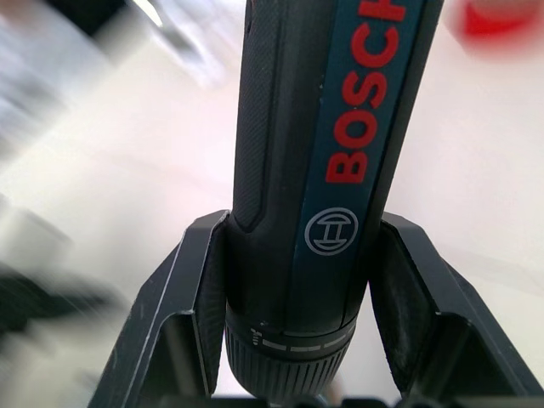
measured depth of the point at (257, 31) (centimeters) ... 6.1
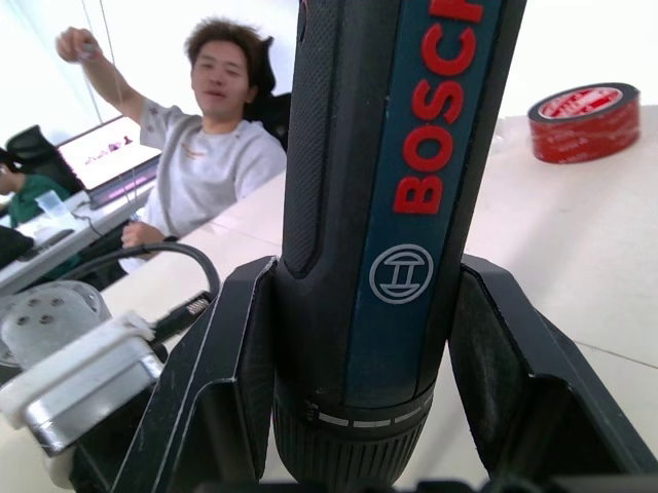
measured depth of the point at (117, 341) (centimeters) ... 12.7
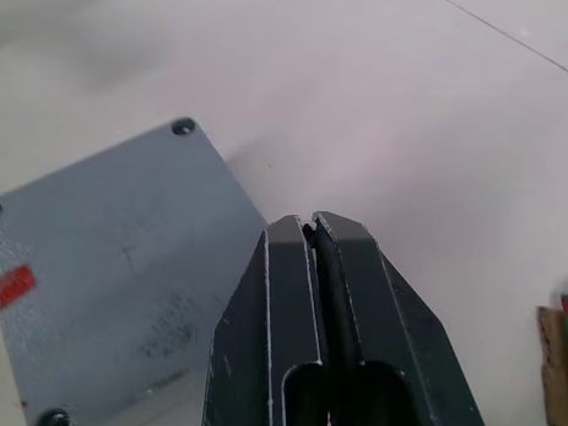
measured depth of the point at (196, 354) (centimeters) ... 10.6
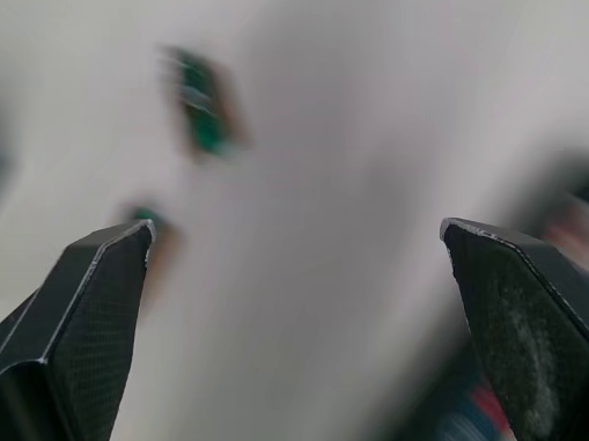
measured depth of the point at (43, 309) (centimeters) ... 6.2
